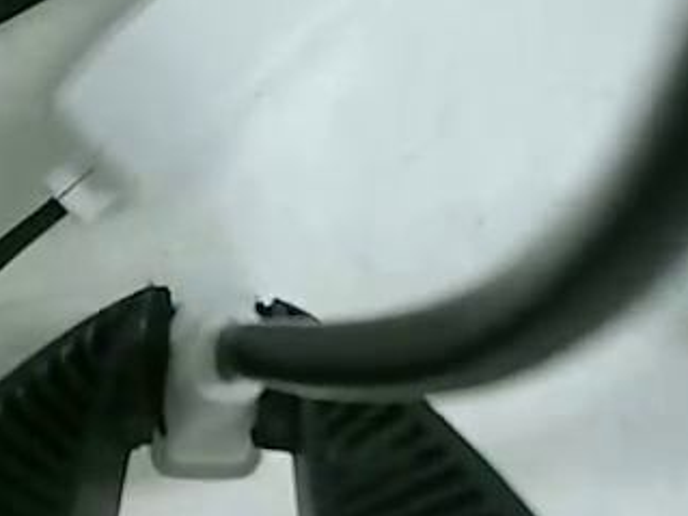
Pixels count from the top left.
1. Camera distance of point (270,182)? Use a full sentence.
Relative to the camera, point (270,182) sits at a depth of 15.9 cm.
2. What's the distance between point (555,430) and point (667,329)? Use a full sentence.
The distance of point (555,430) from point (667,329) is about 2.4 cm.
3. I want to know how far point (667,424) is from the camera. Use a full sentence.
From the lens, point (667,424) is about 16.5 cm away.
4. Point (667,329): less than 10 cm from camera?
No.
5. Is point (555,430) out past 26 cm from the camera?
No.
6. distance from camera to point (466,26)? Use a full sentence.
From the lens, point (466,26) is about 16.3 cm away.
